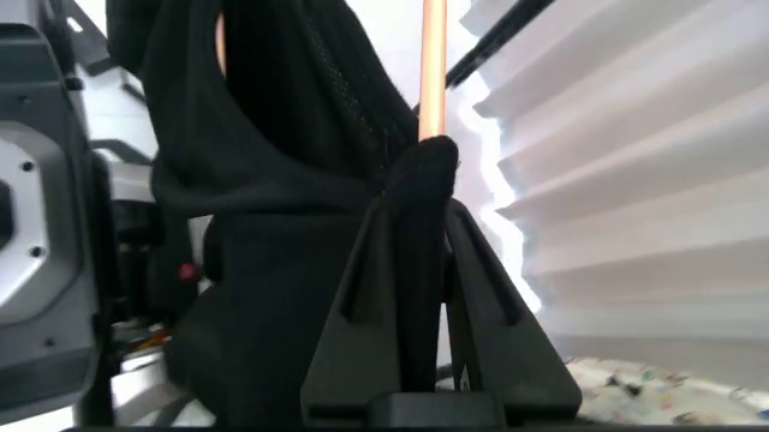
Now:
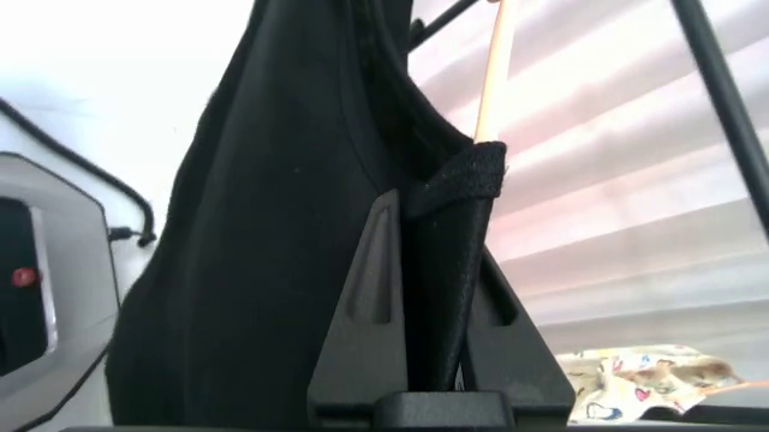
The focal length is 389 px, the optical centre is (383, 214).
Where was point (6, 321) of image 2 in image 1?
[177, 305]
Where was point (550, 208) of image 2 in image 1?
[723, 190]
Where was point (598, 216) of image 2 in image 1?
out of view
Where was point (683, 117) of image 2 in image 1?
out of view
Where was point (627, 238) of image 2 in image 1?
out of view
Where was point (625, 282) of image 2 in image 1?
out of view
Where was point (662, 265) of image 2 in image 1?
out of view
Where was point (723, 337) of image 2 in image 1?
out of view
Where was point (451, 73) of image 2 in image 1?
[587, 30]
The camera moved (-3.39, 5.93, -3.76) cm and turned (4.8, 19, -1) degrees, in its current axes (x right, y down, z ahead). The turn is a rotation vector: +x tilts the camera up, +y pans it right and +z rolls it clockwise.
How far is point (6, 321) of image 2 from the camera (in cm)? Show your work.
Match in image 1: (177, 305)
Lens distortion: too large to triangulate
Depth ≈ 61.9 cm
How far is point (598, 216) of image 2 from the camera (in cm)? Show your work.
Match in image 1: out of view, so can't triangulate
Depth ≈ 102.1 cm
